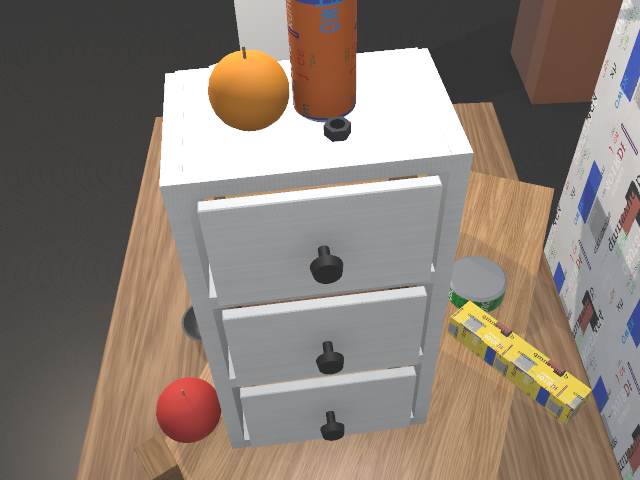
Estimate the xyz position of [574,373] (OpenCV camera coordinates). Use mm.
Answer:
(335, 176, 888)

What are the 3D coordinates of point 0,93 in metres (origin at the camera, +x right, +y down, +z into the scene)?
(-1.410, -0.646, 2.975)

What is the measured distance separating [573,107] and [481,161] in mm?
1816

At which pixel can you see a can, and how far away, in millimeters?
[477,283], 948 millimeters

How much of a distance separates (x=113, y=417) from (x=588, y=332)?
96.7cm

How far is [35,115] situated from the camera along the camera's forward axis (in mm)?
2855

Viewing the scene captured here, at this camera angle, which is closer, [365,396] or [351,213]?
[351,213]

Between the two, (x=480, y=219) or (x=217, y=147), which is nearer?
(x=217, y=147)

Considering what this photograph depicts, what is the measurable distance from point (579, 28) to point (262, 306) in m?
2.35

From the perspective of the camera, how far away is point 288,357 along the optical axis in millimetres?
677

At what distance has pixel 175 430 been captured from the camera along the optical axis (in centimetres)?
79.1

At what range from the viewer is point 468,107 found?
128.9cm

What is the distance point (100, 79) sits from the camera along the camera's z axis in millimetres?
3026

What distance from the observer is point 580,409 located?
847 millimetres

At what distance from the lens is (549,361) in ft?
2.80

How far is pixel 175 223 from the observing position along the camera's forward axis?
539 millimetres

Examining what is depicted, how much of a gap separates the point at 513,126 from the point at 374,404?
2.16 m

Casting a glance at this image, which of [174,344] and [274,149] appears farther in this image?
[174,344]
